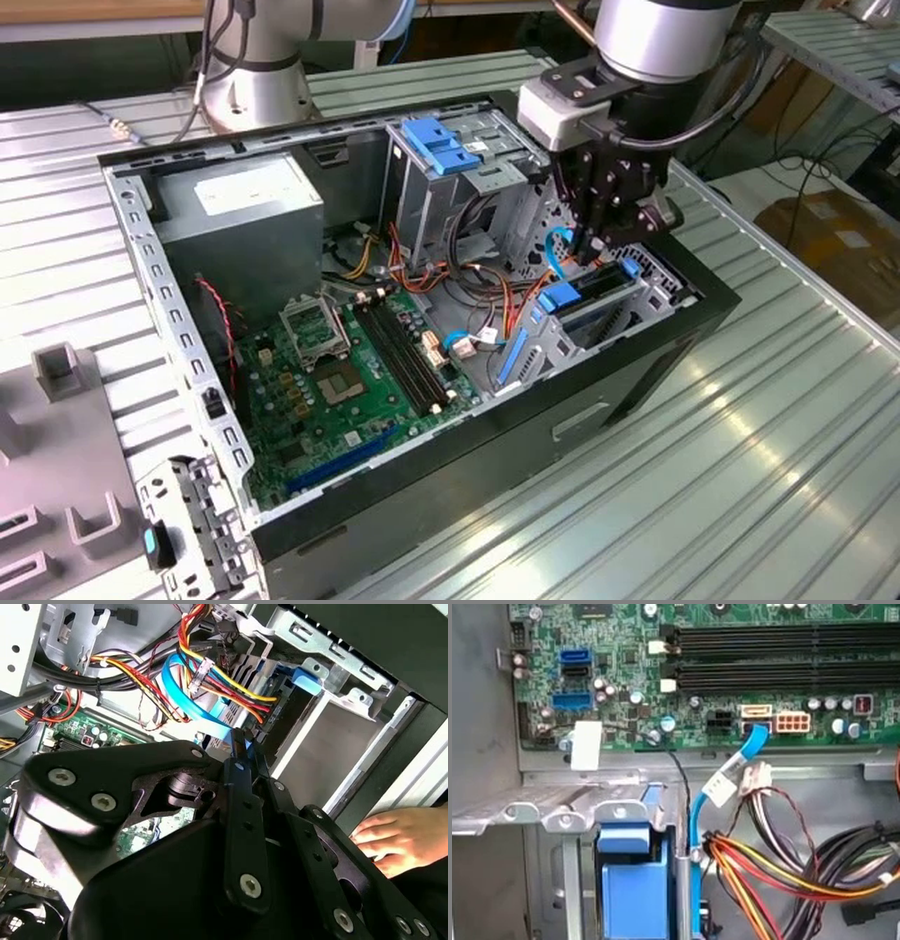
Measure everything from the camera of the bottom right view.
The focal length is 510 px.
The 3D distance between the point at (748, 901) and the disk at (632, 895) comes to 10 centimetres.
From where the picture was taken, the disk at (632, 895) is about 17 centimetres away.
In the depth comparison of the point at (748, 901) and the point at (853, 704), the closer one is the point at (748, 901).
